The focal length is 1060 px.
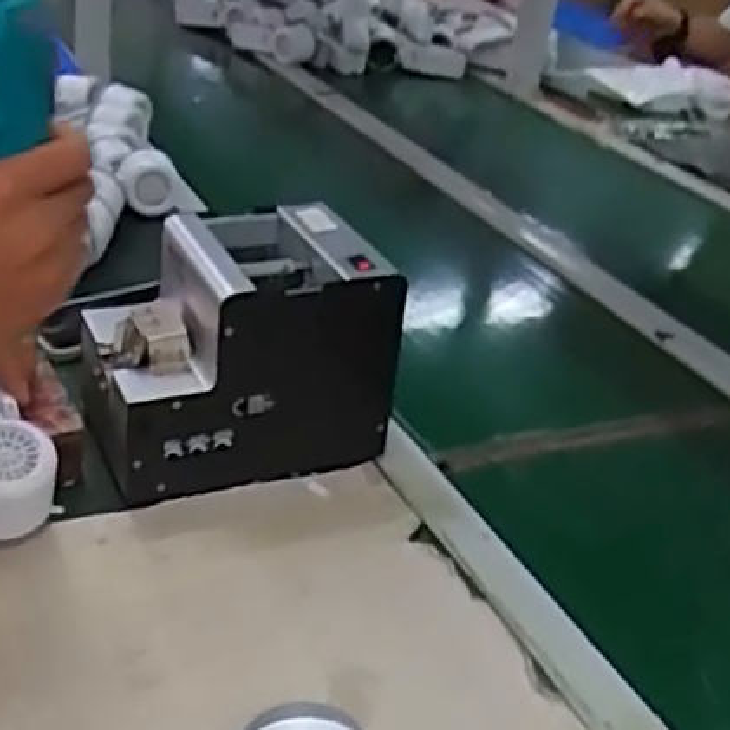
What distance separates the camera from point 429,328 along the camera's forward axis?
2.224 meters

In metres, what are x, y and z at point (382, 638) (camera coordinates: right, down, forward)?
(0.009, 0.151, 0.595)

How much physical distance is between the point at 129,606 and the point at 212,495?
0.101 metres

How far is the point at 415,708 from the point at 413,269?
162.4 centimetres

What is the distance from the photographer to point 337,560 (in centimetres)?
64.4

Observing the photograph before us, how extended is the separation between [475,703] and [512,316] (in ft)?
5.418

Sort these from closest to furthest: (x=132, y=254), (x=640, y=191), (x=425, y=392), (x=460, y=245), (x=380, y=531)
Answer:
(x=380, y=531)
(x=132, y=254)
(x=640, y=191)
(x=460, y=245)
(x=425, y=392)

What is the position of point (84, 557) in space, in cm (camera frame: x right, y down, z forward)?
(-16.4, 11.2, 61.5)

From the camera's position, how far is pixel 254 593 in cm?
61.7

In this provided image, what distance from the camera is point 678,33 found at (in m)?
1.762

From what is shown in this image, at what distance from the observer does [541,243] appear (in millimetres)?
1127

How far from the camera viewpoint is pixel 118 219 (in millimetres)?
964

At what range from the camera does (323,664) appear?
0.577 meters

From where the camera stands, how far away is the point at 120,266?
0.917 m

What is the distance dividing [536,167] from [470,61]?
0.283 m

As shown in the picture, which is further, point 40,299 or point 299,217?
point 299,217

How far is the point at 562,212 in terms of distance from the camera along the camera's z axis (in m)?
1.834

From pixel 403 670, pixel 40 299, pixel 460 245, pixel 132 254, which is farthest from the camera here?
pixel 460 245

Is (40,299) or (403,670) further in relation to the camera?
(403,670)

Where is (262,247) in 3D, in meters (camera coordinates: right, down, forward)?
(-0.071, -0.082, 0.733)

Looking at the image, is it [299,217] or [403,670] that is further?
[299,217]

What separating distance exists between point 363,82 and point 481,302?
0.704 m

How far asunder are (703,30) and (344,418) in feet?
4.365
